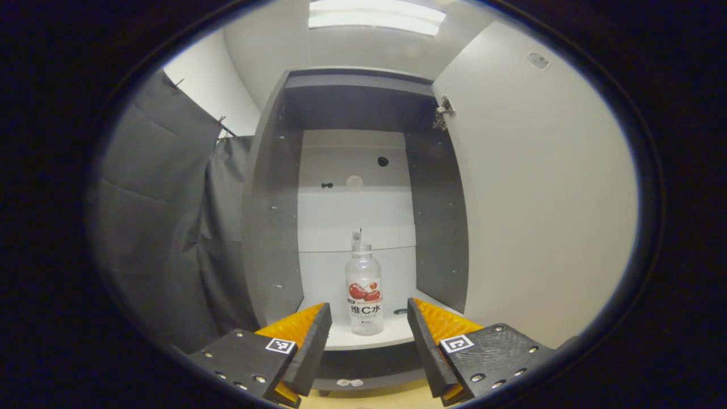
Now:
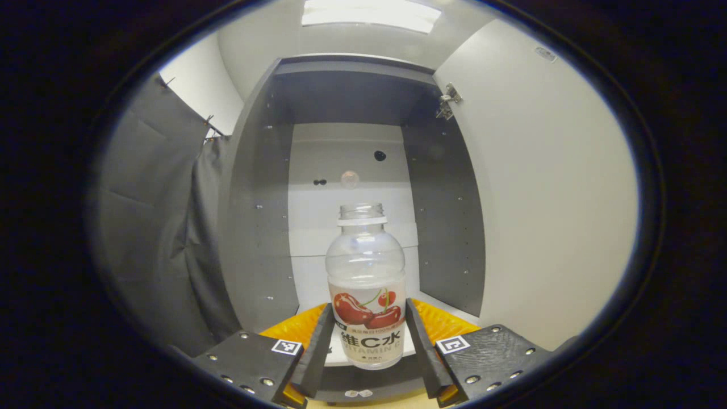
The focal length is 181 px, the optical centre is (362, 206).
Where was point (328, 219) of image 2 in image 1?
[333, 220]
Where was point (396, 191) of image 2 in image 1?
[397, 195]
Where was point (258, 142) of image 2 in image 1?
[272, 151]
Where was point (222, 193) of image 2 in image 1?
[244, 196]
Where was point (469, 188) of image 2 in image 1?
[459, 194]
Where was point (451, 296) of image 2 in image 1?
[441, 294]
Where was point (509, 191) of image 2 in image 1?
[490, 198]
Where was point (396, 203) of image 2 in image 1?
[397, 206]
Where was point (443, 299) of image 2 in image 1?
[436, 296]
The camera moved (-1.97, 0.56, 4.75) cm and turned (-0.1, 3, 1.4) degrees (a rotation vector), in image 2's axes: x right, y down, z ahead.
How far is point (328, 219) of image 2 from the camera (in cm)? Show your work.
Match in image 1: (333, 220)
Lens distortion: small
Corrected for the turn = (333, 220) rotated by (0.1, -3, -1.4) degrees = (324, 221)
Disparity in x = 324 - 328 = -4 px, too small to triangulate
Depth by eye: about 47.6 cm
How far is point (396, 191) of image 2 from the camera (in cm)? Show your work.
Match in image 1: (397, 195)
Lens distortion: small
Corrected for the turn = (397, 195) rotated by (0.1, -3, -1.4) degrees = (387, 194)
Disparity in x = 387 - 396 = -9 px, too small to triangulate
Depth by eye: about 53.2 cm
